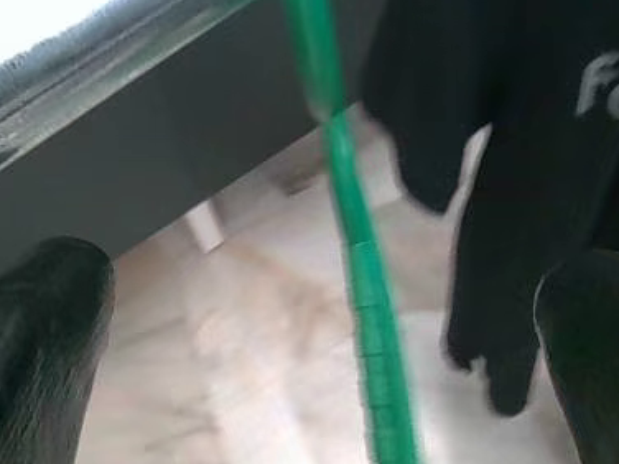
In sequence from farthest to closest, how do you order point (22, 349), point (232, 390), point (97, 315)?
1. point (232, 390)
2. point (97, 315)
3. point (22, 349)

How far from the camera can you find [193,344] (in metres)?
0.984

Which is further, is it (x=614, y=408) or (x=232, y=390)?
(x=232, y=390)

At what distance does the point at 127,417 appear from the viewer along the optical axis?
930 mm

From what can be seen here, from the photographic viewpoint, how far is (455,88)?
0.405 meters

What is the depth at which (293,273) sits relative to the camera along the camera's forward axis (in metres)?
1.033

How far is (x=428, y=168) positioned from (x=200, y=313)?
2.060ft

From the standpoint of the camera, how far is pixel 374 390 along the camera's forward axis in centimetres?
11.1

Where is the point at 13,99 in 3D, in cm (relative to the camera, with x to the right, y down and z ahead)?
(-4.6, -2.1, 10.3)

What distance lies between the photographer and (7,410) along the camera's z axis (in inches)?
2.40

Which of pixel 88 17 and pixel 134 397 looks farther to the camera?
pixel 134 397

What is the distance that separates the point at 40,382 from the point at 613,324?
0.066 m

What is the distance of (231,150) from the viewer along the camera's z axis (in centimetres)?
84.2

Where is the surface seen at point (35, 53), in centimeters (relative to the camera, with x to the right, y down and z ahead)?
(-4.3, -2.8, 10.2)

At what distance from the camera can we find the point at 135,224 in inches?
32.28

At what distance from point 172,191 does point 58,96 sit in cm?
73.0

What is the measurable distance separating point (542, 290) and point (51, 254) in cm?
7.1

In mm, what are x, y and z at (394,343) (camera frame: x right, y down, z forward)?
(14, 18, 110)

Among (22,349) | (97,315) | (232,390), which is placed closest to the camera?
(22,349)

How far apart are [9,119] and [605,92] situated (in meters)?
0.337

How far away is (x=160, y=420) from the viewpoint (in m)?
0.920

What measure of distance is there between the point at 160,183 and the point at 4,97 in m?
0.715
